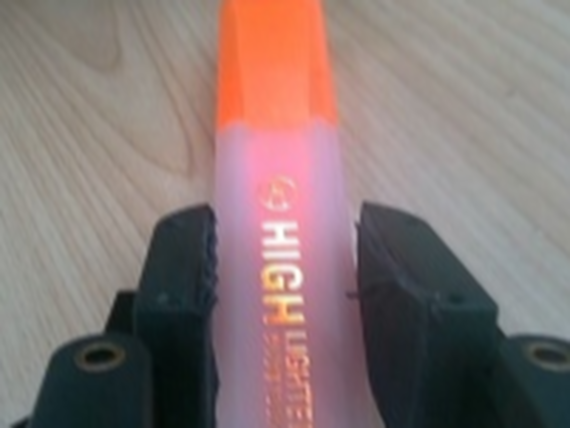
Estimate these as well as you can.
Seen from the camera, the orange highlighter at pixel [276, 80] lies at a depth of 12.2 centimetres.
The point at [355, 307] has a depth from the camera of 9.0 centimetres.
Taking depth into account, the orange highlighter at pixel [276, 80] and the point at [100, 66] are 5.6 centimetres apart.
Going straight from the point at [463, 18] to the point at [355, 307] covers 10.1 centimetres.
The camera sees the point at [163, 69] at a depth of 15.3 centimetres.
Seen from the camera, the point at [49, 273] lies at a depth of 12.3 centimetres.
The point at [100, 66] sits 15.4 centimetres from the camera.
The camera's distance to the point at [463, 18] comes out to 16.1 centimetres.
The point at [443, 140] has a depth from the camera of 14.0 centimetres.
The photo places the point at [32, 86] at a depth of 15.1 centimetres.
